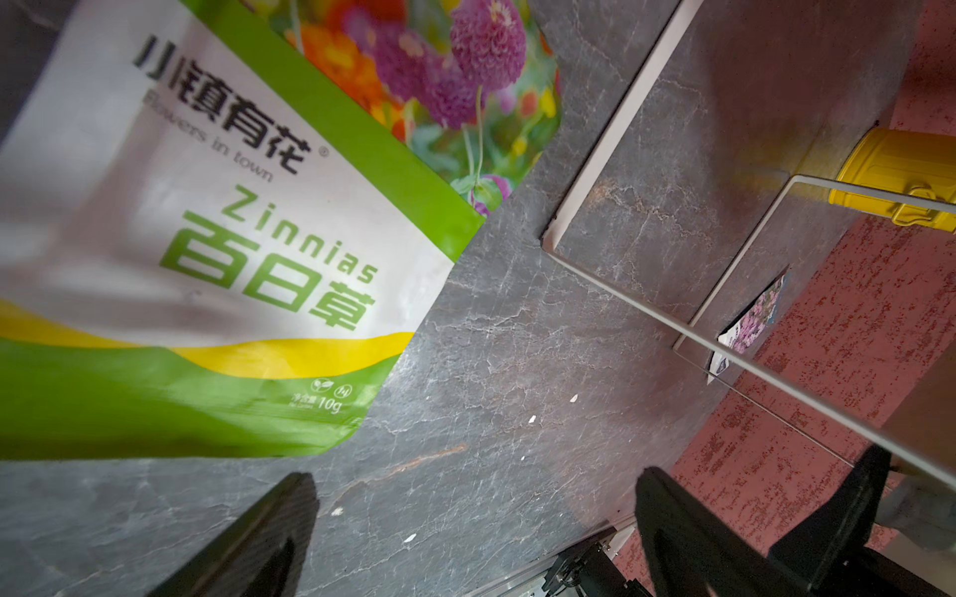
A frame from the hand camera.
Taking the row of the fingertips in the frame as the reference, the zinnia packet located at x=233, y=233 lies above it.
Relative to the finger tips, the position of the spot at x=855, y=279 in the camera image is higher.
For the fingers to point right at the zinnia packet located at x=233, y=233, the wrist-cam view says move up.
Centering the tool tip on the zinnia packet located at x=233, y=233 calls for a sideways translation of 6.5 cm to the left.
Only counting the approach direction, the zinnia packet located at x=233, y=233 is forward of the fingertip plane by 2.5 cm.
